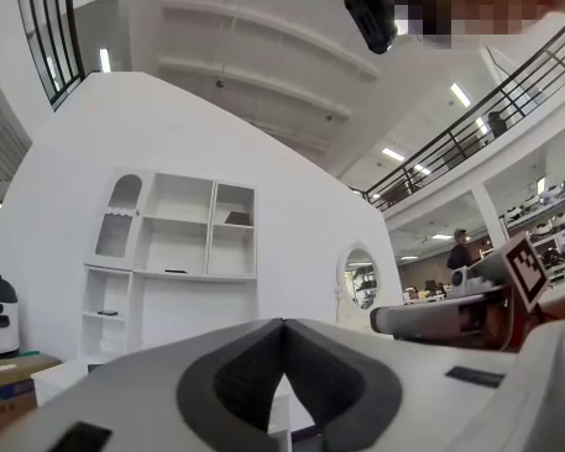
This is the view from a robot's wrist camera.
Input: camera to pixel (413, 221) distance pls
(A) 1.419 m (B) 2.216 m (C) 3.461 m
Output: (C)
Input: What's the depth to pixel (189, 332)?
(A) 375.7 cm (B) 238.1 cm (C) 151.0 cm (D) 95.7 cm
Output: (D)
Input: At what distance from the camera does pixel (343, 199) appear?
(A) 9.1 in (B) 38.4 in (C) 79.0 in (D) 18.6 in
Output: (C)
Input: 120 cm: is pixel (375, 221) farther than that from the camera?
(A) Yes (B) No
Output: (A)
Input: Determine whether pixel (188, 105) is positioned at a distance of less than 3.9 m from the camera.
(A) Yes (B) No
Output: (A)
